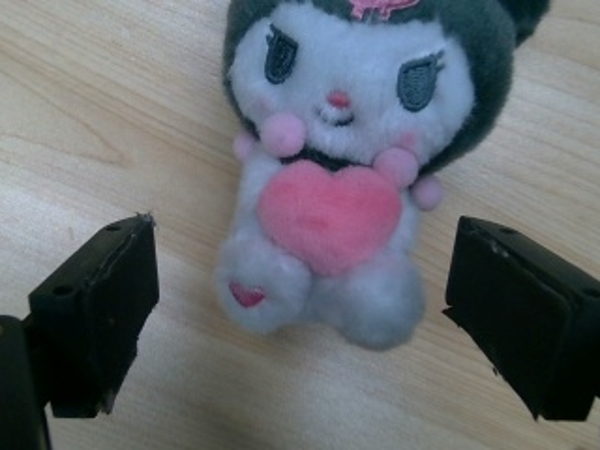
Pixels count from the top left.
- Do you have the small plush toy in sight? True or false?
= true
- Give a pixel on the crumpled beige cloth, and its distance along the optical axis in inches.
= crumpled beige cloth not found
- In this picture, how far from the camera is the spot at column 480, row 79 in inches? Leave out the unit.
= 3.6
